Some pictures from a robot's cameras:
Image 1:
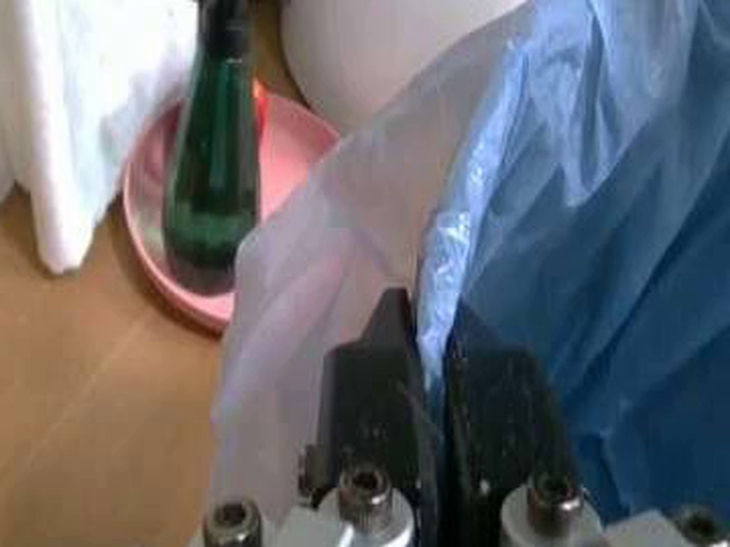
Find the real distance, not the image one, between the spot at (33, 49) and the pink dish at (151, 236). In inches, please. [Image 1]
5.7 in
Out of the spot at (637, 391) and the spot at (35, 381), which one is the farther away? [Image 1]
the spot at (35, 381)
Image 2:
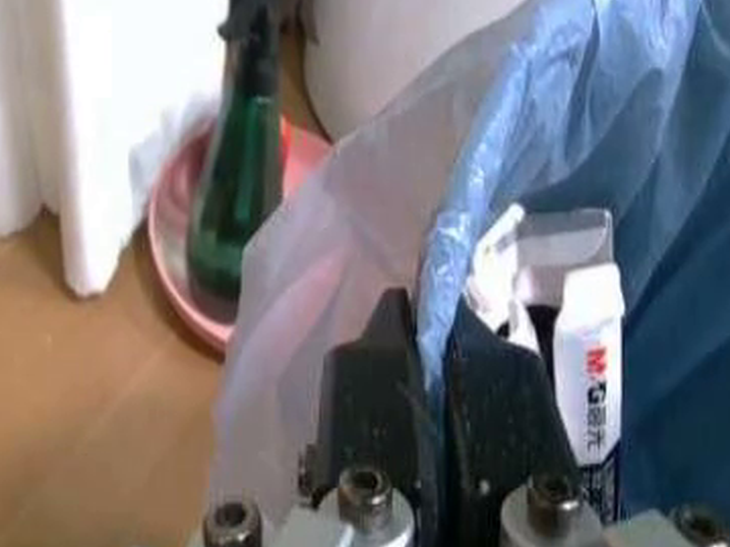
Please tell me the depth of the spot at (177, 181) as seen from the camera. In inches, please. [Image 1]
19.5 in
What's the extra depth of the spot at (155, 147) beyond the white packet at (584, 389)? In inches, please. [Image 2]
14.2 in
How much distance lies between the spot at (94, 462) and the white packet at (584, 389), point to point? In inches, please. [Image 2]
15.1 in
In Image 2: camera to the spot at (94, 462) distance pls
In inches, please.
18.3 in
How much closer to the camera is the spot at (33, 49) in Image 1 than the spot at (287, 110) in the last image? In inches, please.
11.7 in
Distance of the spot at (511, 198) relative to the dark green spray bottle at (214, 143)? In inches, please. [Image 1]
13.6 in
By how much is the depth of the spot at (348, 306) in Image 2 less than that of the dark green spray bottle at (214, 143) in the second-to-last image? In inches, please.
12.6 in
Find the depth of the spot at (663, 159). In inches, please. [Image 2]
7.6 in
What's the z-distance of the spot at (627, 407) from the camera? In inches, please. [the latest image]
10.0 in
